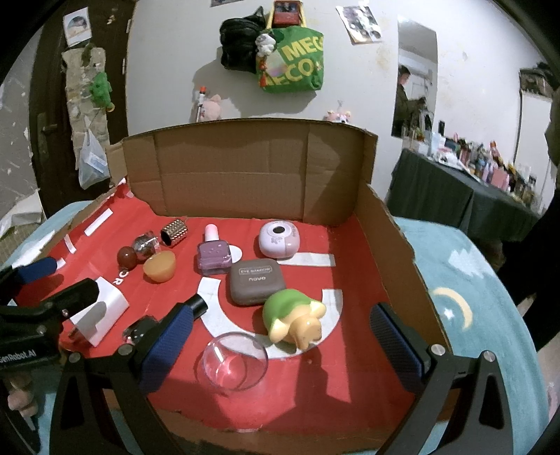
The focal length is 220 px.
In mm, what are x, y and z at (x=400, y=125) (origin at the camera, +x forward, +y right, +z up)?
(999, 715, 701)

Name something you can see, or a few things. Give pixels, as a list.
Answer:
- glass cup [231,364]

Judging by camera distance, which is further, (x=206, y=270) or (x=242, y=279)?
(x=206, y=270)

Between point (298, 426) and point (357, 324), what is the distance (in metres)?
0.095

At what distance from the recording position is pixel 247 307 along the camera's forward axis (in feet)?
0.588

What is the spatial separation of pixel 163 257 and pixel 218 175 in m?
0.130

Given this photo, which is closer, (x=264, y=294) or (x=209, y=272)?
(x=264, y=294)

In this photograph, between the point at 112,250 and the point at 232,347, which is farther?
the point at 112,250

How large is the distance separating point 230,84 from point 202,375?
1.300m

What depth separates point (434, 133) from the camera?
896 mm

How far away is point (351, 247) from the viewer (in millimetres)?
236

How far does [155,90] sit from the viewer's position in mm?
936

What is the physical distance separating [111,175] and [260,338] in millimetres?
303

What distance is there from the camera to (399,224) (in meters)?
0.323

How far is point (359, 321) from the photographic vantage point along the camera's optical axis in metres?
0.163

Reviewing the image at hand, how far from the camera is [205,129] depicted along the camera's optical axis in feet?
0.754

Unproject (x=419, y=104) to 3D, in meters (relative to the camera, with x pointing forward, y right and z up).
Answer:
(0.892, 0.840, 0.839)

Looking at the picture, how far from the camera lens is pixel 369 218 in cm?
21.1
